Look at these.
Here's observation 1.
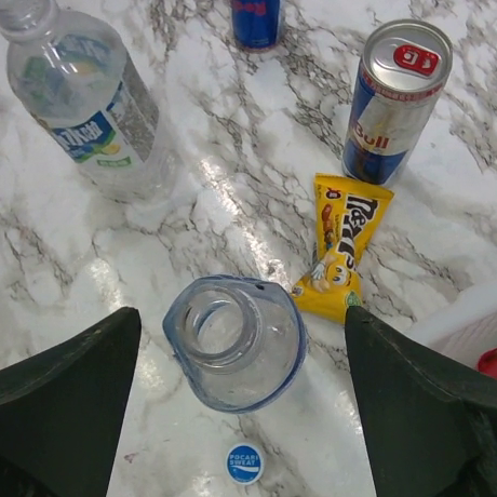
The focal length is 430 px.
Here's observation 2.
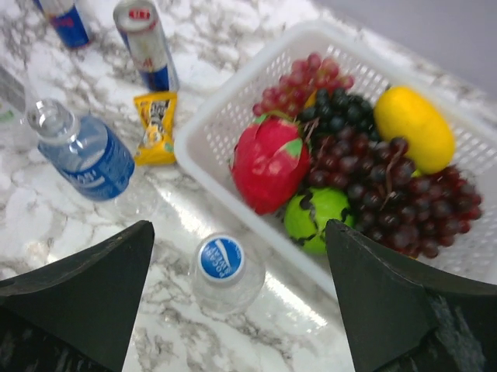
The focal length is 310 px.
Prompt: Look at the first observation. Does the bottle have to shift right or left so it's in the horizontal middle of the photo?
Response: right

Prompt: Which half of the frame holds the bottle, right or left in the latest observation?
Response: left

